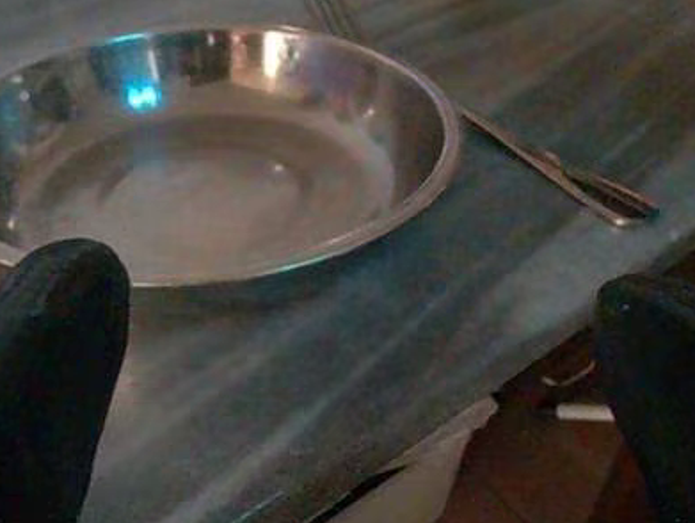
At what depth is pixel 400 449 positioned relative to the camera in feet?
0.571

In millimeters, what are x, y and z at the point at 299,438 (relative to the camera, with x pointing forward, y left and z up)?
(167, 11, -41)

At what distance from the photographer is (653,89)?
31.6 centimetres

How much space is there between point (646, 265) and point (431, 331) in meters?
0.076

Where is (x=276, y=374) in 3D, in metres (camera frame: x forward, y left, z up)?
(0.181, 0.018, -0.028)

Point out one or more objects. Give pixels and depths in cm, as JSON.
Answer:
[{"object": "steel bowl", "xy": [187, 146], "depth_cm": 25.5}]

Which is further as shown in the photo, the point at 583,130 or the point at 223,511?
the point at 583,130

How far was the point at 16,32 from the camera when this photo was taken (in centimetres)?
34.8

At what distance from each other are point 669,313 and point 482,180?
166 millimetres

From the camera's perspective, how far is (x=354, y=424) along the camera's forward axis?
0.172 m

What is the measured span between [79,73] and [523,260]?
164 millimetres

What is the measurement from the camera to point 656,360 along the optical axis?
9.0 centimetres

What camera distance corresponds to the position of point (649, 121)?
292mm

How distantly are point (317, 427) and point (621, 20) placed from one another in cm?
30.7

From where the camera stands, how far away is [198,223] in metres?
0.227

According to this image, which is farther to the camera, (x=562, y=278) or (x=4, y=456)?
(x=562, y=278)

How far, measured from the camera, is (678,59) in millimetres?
343

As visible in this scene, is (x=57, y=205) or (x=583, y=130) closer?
(x=57, y=205)
